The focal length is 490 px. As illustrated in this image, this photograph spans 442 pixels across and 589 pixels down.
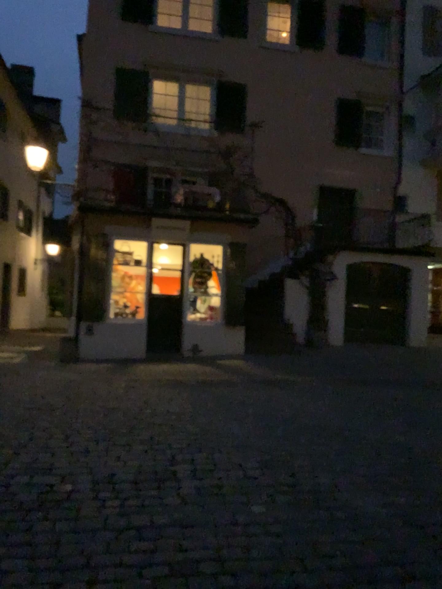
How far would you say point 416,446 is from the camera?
4258 mm

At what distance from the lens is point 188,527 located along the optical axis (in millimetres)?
2736

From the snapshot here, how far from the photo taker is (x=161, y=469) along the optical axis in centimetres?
359

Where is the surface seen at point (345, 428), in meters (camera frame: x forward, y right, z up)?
(4.73, 1.20, -1.34)

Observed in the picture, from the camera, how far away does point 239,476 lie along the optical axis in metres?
3.49

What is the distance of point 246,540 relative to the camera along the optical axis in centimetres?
261

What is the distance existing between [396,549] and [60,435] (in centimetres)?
298

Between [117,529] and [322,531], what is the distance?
3.68ft

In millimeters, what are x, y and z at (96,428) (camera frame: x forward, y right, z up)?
(4637, -1157, -1312)

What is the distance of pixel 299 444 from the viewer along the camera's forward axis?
4.22 meters

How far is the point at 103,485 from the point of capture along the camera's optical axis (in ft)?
10.7

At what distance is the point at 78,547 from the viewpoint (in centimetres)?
249

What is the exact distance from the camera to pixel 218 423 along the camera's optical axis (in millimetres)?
4828

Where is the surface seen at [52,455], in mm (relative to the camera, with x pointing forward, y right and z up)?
(3857, -1303, -1307)
